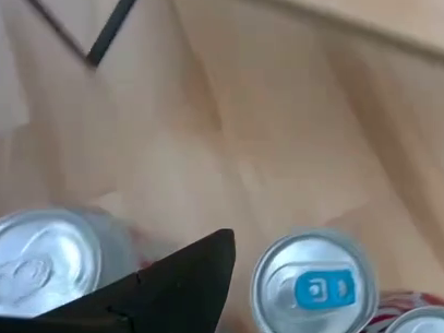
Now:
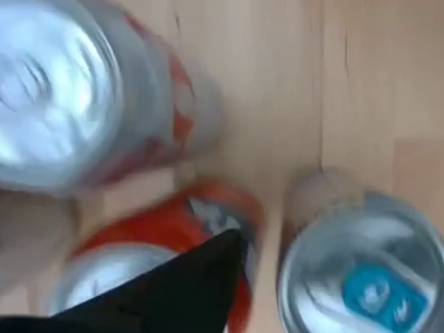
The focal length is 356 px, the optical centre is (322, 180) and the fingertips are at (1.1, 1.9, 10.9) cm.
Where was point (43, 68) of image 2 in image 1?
[47, 256]
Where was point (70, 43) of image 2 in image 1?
[64, 236]
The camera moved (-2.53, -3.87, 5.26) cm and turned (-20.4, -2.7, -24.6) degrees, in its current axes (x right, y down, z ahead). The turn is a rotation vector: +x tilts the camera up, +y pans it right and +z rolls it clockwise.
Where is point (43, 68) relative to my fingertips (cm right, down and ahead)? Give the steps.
Same point in image 1: (47, 256)
Lens distortion: small
With the camera's turn undone = (47, 256) rotated by (20.4, 2.7, 24.6) degrees = (81, 12)
Parallax in y = 12 - 68 = -56 px
Pixels from centre = 12 - 180 = -168 px
Depth = (focal length × move down - pixels from centre × move ahead) / parallax = (356 × (-3.87) - (-168) × 5.26) / (-56) = (-1377.72 - (-883.68)) / (-56) = -494.04 / (-56) = 8.8 cm
Right of the camera ≈ -7.1 cm
Down from the camera ≈ -2.8 cm
From the fingertips = (right, down, depth) - fingertips = (-7.1, -2.8, 8.8) - (1.1, 1.9, 10.9) = (-8.2, -4.7, -2.1) cm
Would the fingertips close on that exact spot? no
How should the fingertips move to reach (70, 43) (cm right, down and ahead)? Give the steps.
Same point in image 1: (64, 236)
Lens distortion: small
With the camera's turn undone = (64, 236) rotated by (20.4, 2.7, 24.6) degrees = (101, -2)
Parallax in y = -2 - 43 = -45 px
Pixels from centre = -2 - 180 = -182 px
Depth = (focal length × move down - pixels from centre × move ahead) / parallax = (356 × (-3.87) - (-182) × 5.26) / (-45) = (-1377.72 - (-957.32)) / (-45) = -420.4 / (-45) = 9.3 cm
Right of the camera ≈ -6.7 cm
Down from the camera ≈ -3.7 cm
From the fingertips = (right, down, depth) - fingertips = (-6.7, -3.7, 9.3) - (1.1, 1.9, 10.9) = (-7.8, -5.6, -1.6) cm
Would the fingertips close on that exact spot? no
